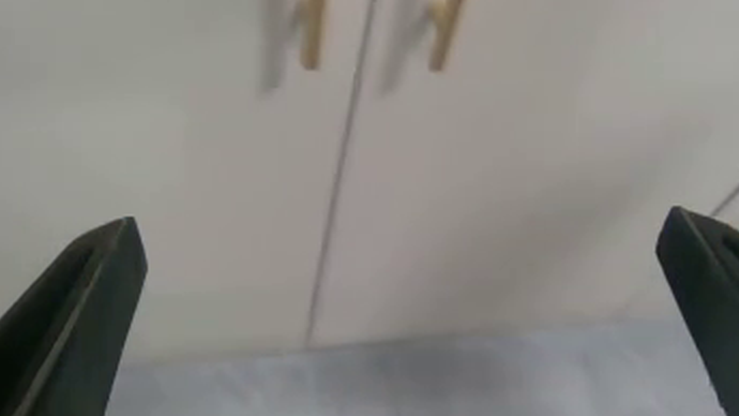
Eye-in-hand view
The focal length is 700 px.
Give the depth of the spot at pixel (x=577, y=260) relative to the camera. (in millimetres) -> 767 mm
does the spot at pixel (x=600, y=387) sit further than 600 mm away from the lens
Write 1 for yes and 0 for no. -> 1
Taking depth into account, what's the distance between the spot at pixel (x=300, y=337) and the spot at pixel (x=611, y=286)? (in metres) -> 0.381 m
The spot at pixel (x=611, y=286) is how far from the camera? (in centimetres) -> 84.7 cm
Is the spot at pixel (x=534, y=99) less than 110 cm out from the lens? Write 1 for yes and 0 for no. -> 1
